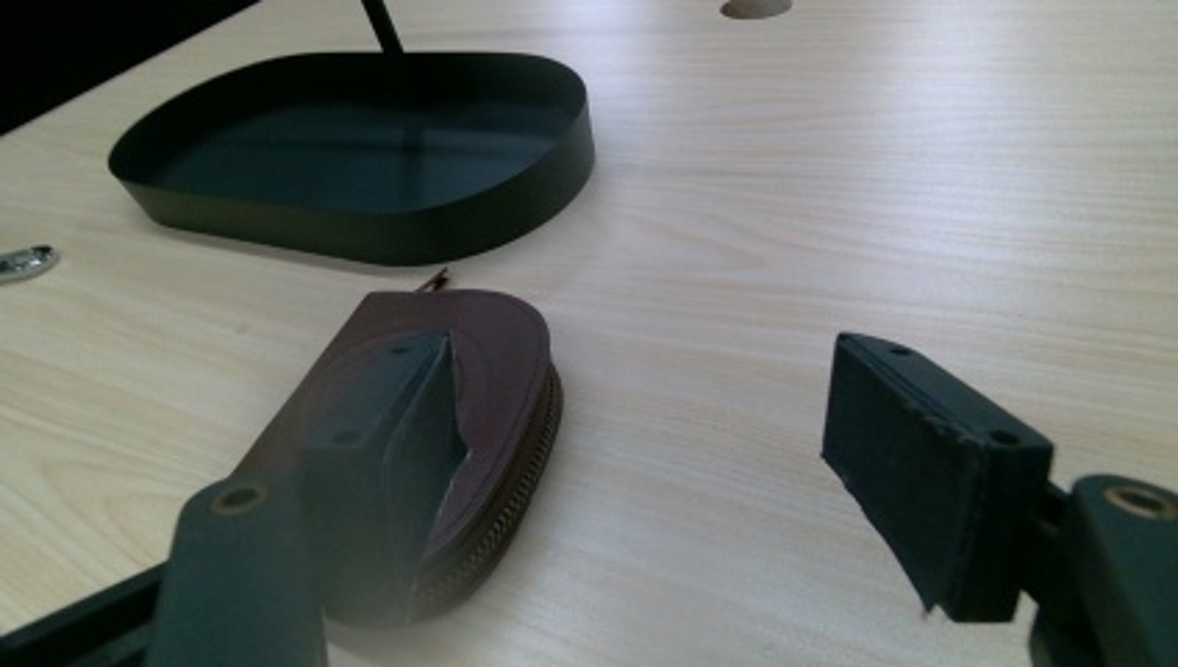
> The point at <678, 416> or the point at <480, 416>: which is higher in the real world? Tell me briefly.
It's the point at <480, 416>.
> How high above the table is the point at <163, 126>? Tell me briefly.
It's 0.020 m up.
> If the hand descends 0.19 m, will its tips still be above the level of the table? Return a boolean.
false
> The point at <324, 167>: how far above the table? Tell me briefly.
Its height is 0.000 m.
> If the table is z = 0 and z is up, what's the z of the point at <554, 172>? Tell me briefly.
It's 0.019 m up.
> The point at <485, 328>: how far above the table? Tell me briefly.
Its height is 0.026 m.
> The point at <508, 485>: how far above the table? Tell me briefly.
Its height is 0.022 m.
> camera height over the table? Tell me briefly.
It's 0.164 m up.
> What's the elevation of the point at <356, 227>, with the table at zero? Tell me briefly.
It's 0.021 m up.
